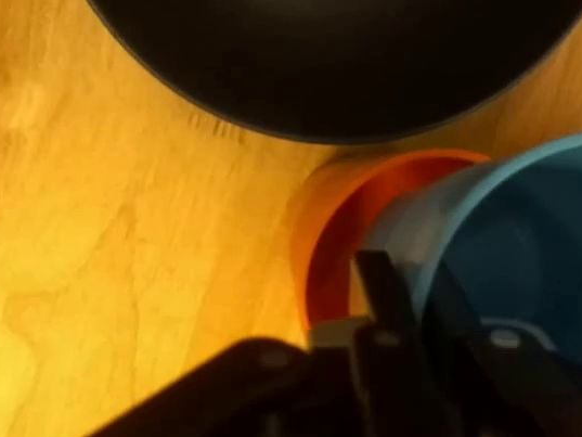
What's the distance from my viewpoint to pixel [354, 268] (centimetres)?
Approx. 16.3 cm
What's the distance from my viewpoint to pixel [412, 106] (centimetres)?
Approx. 24.4 cm
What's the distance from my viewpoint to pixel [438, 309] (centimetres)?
Approx. 14.4 cm
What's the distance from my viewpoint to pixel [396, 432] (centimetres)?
Approx. 9.7 cm
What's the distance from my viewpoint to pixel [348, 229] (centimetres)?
Approx. 24.0 cm
